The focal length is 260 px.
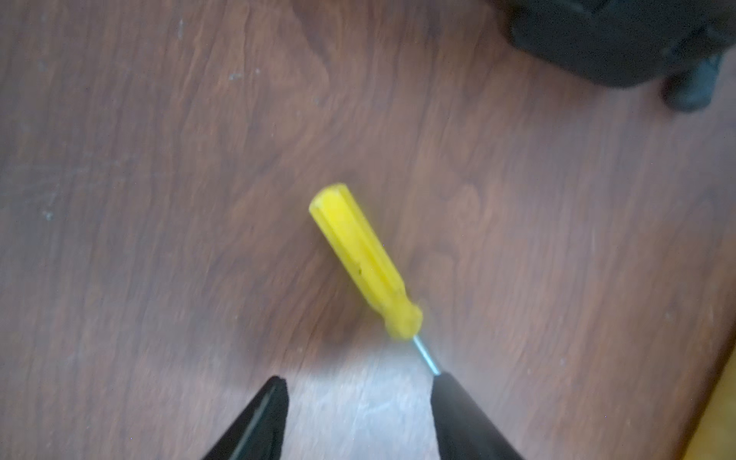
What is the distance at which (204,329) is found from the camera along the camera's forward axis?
115mm

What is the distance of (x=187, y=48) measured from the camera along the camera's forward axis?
0.353ft

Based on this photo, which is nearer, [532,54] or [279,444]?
[279,444]

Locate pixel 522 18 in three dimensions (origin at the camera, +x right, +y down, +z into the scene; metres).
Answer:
(0.066, -0.084, 0.106)

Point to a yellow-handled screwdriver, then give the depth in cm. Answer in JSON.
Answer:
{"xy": [365, 259], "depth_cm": 10.6}

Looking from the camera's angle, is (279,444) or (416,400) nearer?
(279,444)

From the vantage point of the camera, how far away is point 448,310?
0.129 metres

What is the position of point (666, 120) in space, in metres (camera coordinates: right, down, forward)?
(0.162, -0.057, 0.137)

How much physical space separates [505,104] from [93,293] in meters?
0.203

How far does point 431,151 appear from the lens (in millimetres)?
123

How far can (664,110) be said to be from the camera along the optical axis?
0.136 m

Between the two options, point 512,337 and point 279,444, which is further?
point 512,337

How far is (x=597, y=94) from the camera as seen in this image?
131mm

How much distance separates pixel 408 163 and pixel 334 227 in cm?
4.8

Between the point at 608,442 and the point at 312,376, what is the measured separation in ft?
0.565

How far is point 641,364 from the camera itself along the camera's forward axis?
14.5cm

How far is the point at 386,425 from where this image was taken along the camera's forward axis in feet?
0.419

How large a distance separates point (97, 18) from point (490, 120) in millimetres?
173
